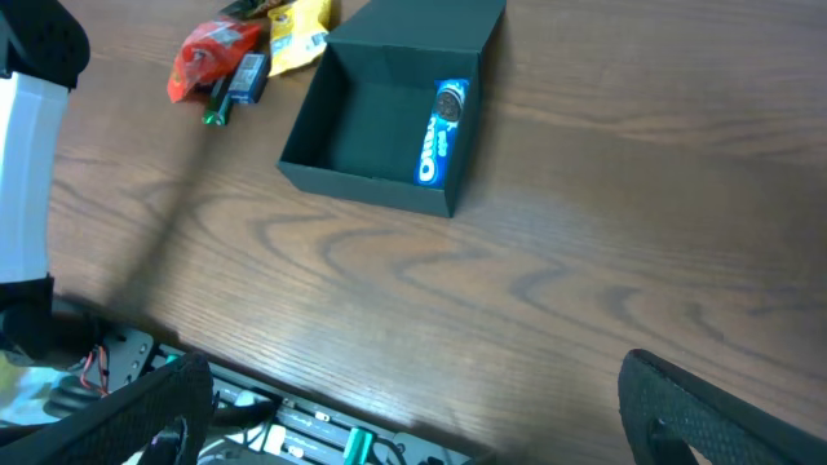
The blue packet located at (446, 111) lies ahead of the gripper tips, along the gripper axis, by 0.44 m.
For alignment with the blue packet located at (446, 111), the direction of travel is right.
